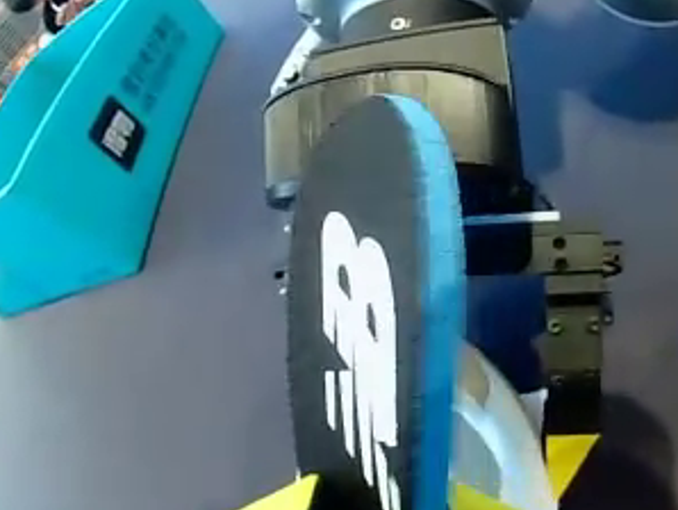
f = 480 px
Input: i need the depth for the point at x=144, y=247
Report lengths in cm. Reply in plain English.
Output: The point at x=144, y=247 sits 40 cm from the camera.
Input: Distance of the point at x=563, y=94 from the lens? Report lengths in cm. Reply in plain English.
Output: The depth of the point at x=563, y=94 is 28 cm.
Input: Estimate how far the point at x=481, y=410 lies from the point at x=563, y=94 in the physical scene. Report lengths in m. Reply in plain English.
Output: From the point at x=563, y=94 to the point at x=481, y=410 it is 0.24 m.
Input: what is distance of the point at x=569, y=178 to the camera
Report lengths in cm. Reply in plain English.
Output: Along the camera's viewing axis, the point at x=569, y=178 is 25 cm out.
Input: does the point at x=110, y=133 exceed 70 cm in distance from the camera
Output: No
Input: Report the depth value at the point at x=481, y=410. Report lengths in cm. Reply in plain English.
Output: The range from the camera to the point at x=481, y=410 is 13 cm.
